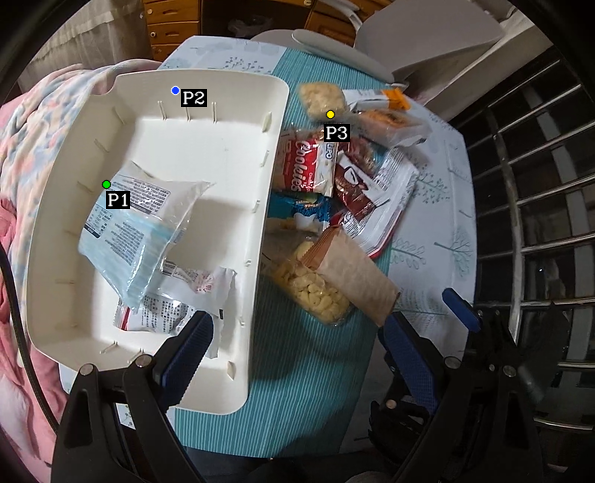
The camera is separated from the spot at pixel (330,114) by 269 mm.
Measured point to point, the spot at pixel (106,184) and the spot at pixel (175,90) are 147 mm apart.
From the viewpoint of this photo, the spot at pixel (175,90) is 194 mm away.
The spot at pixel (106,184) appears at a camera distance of 211 mm.
